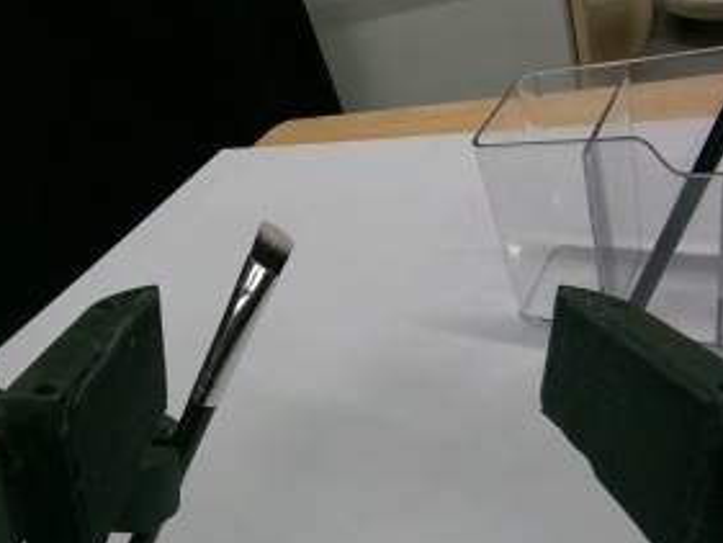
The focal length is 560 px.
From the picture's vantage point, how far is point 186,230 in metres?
0.51

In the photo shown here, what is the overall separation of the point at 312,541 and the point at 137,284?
30.5 cm

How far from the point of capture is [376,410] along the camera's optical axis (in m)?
0.27

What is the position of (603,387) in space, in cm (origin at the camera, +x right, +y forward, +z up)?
(3.6, 8.7, -1.7)

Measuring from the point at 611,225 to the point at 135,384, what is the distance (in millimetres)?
193

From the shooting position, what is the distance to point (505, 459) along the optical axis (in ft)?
0.76

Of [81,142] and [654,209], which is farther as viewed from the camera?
[81,142]

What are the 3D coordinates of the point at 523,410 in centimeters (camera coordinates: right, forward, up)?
(6.9, 24.7, -6.0)

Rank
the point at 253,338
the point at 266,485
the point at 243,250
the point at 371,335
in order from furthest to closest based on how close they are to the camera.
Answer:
the point at 243,250 → the point at 253,338 → the point at 371,335 → the point at 266,485

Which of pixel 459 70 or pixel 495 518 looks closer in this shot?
pixel 495 518

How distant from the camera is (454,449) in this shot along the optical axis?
0.24m

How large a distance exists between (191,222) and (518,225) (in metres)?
0.35

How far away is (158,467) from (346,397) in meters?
0.16

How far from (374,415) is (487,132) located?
13.9 centimetres

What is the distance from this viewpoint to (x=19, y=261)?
3.840ft

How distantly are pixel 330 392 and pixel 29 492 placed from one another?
0.762ft

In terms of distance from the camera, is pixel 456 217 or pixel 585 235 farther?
pixel 456 217

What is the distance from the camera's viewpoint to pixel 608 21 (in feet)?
4.88

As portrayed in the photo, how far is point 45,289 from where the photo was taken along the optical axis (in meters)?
1.22

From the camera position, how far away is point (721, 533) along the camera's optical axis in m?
0.07

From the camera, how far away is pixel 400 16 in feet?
5.05

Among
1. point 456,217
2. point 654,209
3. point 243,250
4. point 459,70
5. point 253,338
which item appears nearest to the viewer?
point 654,209

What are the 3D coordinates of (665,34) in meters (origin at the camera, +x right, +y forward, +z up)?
(0.879, 1.741, 0.690)
